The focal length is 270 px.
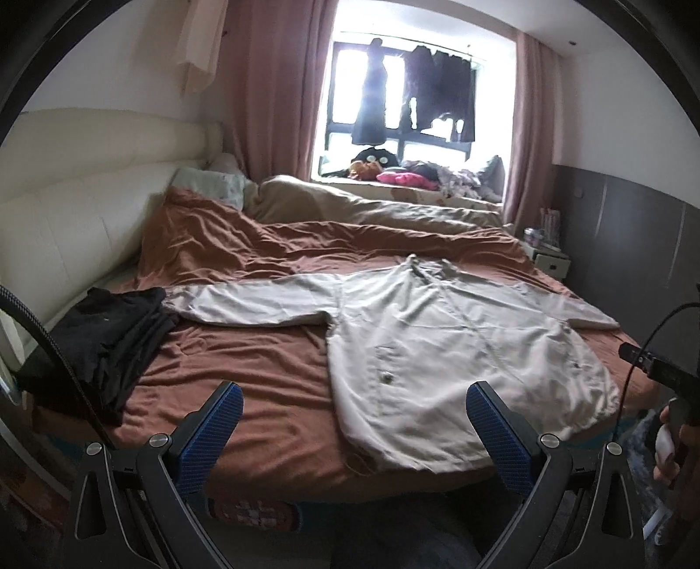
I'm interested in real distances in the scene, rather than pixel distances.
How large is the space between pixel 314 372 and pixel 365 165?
2.03m

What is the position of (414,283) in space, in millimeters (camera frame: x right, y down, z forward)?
(183, -50, 769)

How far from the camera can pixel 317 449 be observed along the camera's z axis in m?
0.29

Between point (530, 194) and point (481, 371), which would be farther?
point (530, 194)

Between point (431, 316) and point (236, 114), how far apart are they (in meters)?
1.75

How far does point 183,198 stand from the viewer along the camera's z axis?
88.5cm

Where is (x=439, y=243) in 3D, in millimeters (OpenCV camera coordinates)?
(372, -243, 1070)

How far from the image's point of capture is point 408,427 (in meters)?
0.32

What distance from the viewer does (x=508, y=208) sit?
175.7 cm

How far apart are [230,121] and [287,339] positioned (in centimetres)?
168.3

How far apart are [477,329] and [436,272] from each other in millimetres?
352

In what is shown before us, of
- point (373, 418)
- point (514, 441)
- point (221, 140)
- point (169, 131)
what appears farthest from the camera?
point (221, 140)

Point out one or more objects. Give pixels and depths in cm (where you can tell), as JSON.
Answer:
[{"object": "large beige zip jacket", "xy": [455, 342], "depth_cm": 51.8}, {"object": "beige duvet", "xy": [359, 205], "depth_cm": 130.6}, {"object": "brown bed cover", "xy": [263, 377], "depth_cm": 39.8}, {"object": "cream headboard", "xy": [75, 219]}]

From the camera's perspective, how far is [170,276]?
687 mm

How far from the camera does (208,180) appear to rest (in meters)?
1.06

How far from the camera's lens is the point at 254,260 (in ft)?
2.75

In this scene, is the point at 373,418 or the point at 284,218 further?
the point at 284,218

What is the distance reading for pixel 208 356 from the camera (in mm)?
426
